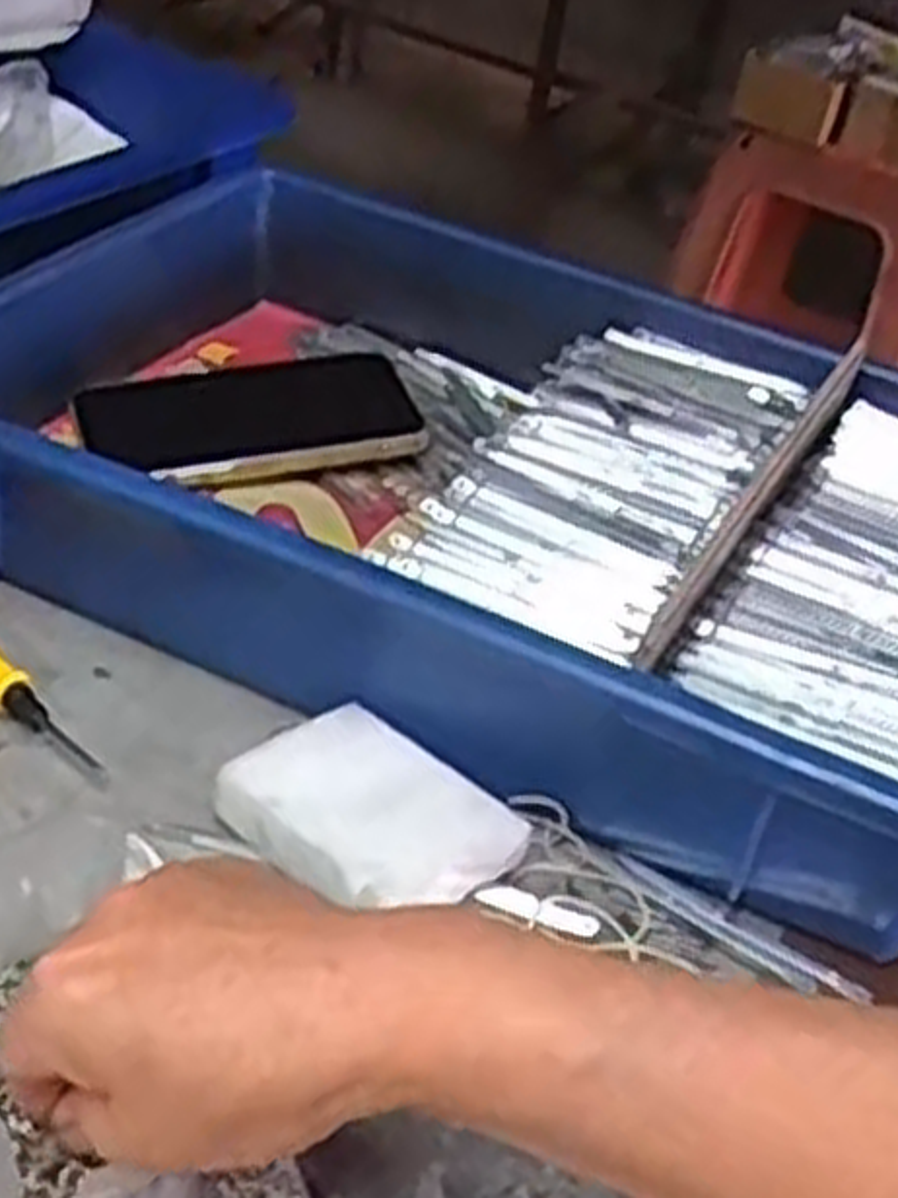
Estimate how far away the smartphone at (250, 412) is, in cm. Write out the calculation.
Edges: (83, 446), (414, 401)
Actual size parallel to the image plane: about 14.5 cm
Apparent size = sqrt((414 - 83)^2 + (446 - 401)^2) = 334 px
Focal length: about 1560 px
Distance from the camera = focal length * actual size / apparent size = 1560 * 14.5 / 334 = 67.7 cm
